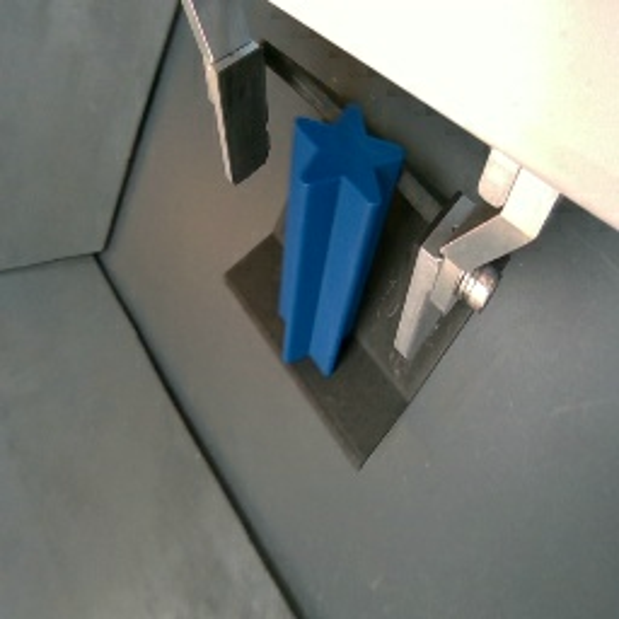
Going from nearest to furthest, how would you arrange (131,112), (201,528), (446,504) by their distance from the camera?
(446,504) → (201,528) → (131,112)

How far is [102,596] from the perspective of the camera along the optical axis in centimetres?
27.0

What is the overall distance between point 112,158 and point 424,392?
0.969ft

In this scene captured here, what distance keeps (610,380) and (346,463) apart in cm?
14.2

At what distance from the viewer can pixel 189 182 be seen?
11.83 inches

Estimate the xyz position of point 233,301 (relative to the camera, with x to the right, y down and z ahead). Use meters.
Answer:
(-0.052, -0.005, 0.285)

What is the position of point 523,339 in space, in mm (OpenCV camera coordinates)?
(109, 11, 185)

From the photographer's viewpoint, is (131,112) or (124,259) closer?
(131,112)

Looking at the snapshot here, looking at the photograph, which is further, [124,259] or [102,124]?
[124,259]

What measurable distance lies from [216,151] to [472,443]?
227mm

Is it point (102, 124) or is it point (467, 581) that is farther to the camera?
point (102, 124)

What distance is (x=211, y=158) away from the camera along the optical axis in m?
0.286

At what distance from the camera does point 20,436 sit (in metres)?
0.312

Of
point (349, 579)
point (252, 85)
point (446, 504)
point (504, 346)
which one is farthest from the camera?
point (349, 579)

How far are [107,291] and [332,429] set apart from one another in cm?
26.3

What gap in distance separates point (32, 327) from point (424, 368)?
1.141 ft

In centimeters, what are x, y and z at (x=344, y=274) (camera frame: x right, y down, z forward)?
(1.8, -1.1, 15.9)

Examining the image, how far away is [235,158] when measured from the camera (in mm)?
154

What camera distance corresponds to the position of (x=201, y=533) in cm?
28.4

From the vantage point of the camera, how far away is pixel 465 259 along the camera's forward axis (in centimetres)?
10.2

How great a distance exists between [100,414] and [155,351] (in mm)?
59

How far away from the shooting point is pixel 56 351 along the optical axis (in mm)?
338

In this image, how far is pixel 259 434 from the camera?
0.281m
